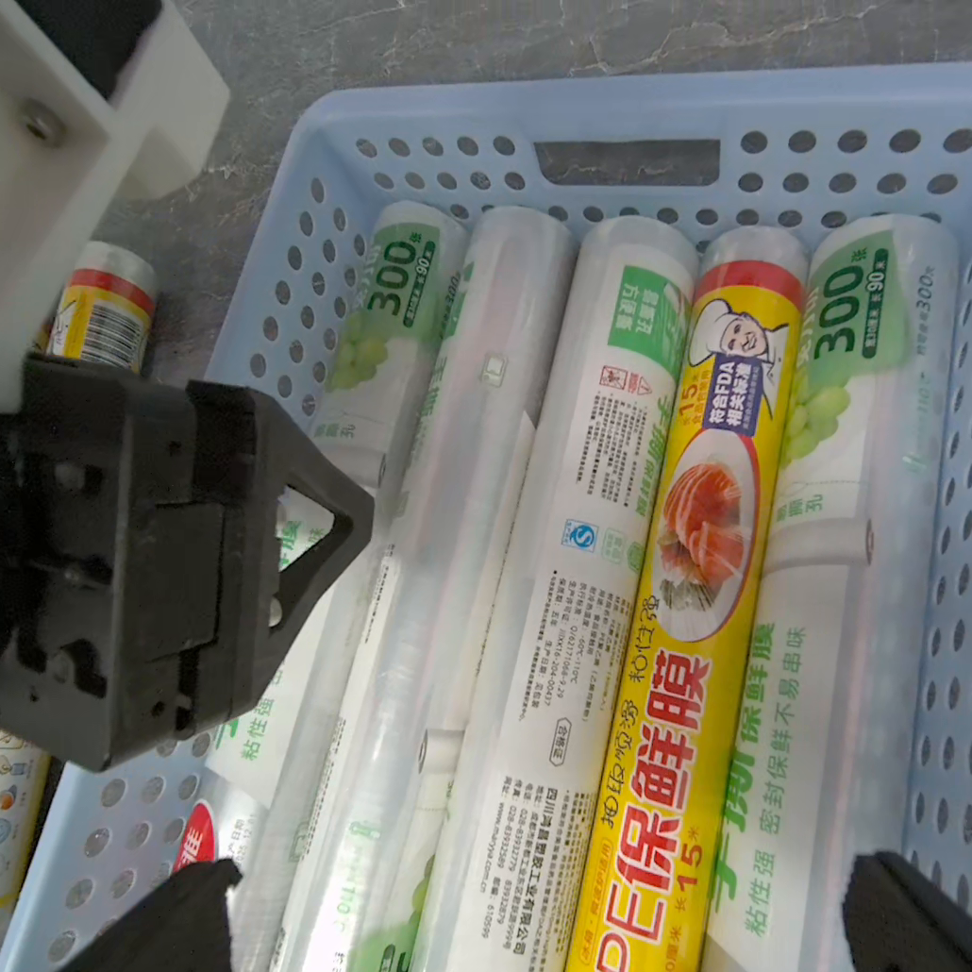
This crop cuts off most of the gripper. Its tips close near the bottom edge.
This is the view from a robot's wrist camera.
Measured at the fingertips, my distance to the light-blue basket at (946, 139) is 23.2 centimeters.
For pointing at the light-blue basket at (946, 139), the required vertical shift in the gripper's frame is up.
